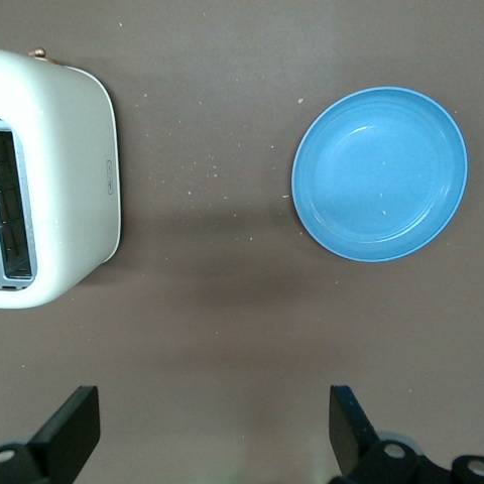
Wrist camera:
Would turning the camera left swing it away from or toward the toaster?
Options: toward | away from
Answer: toward
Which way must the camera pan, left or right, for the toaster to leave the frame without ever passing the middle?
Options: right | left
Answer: right
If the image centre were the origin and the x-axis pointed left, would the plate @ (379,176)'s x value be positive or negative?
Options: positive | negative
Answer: negative
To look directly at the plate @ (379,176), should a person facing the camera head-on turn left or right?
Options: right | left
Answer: left
